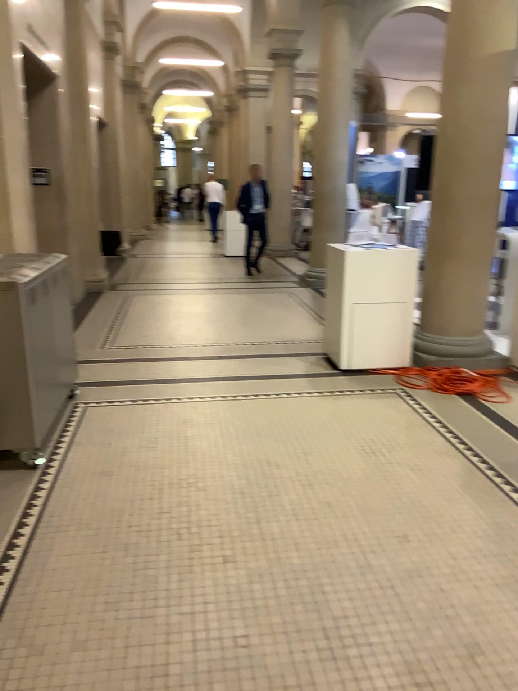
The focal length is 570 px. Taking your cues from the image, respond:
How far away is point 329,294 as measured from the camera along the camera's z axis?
192 inches

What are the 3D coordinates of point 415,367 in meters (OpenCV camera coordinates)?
(1.31, 0.24, 4.77)

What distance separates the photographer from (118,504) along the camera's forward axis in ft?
8.86

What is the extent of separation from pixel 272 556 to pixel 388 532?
0.54 m

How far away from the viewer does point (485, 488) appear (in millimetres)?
2873

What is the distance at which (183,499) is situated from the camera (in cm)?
276

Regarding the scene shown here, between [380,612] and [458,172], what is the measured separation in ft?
11.4

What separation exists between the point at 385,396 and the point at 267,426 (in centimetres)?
102

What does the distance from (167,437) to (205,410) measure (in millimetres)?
481

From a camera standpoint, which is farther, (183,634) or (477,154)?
(477,154)

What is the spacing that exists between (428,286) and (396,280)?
0.33 metres

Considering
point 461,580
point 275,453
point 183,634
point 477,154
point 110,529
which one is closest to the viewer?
point 183,634

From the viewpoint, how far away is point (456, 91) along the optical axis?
4336mm

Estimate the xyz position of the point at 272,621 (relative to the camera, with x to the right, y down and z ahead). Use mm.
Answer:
(51, 979, 1985)

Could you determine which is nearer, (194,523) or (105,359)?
(194,523)

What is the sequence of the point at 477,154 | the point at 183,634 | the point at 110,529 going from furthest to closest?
1. the point at 477,154
2. the point at 110,529
3. the point at 183,634

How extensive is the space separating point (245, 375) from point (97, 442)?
1.53 meters

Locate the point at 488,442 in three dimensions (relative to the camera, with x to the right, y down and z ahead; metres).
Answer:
(1.36, 0.62, 3.39)

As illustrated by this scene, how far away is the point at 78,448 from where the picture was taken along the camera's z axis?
3.28 meters

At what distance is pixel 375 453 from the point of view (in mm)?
3252

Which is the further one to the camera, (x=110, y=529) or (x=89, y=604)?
(x=110, y=529)

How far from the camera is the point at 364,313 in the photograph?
15.1 feet

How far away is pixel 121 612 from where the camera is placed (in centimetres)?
202
